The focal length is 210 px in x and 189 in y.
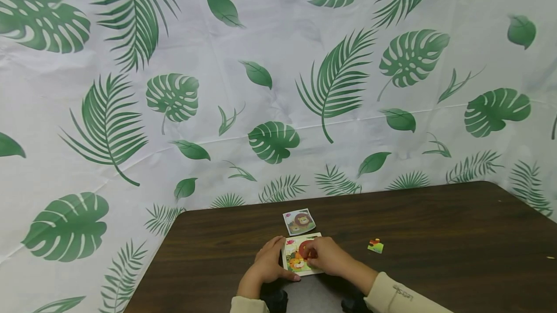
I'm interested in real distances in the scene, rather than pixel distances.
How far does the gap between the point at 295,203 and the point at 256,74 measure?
44.7cm

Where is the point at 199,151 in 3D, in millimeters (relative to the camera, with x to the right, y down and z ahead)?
(-231, -17, 610)

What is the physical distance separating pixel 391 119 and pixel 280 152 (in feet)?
1.063

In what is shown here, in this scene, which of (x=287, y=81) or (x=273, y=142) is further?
(x=273, y=142)

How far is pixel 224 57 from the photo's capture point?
49.6 cm

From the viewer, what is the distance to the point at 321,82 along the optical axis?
531 millimetres

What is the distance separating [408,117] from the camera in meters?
0.578

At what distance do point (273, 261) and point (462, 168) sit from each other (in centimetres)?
65.7

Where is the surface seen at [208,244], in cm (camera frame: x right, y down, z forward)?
(-19.4, 27.2, 58.2)

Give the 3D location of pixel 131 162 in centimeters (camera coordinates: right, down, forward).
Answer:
(-37.6, 1.8, 53.2)

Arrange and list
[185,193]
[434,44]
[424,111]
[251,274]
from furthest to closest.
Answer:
[185,193], [424,111], [434,44], [251,274]

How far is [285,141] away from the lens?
0.608 meters

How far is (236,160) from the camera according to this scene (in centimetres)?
63.7

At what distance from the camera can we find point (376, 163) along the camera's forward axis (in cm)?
65.0

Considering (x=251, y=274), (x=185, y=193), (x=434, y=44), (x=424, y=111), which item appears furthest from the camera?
(x=185, y=193)

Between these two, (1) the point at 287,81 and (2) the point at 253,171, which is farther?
(2) the point at 253,171

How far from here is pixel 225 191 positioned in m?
0.689

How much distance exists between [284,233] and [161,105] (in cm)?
50.5

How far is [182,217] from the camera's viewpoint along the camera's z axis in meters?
0.696

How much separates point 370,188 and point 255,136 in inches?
16.45

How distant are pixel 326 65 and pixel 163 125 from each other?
18.29 inches

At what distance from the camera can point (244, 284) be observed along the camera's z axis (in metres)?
0.395
